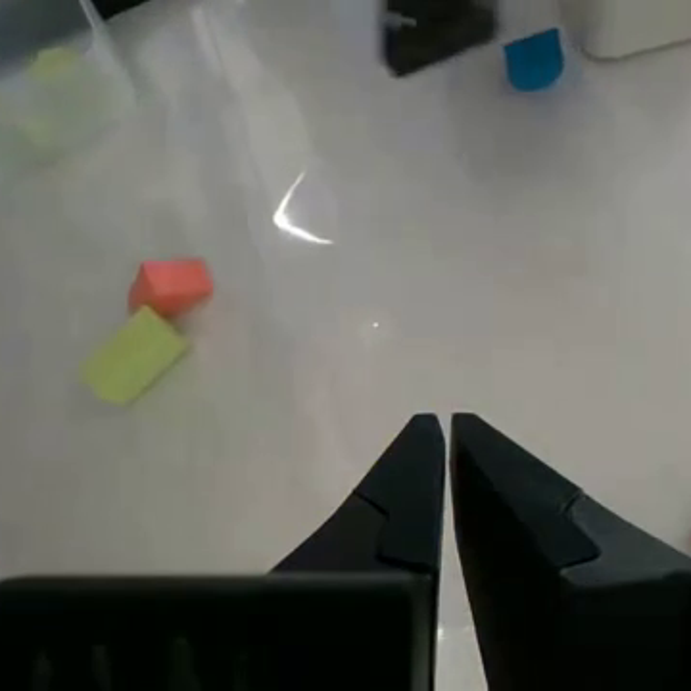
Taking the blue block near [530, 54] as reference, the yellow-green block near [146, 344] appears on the left side in the photo.
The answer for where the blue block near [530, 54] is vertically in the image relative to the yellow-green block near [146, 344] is up.
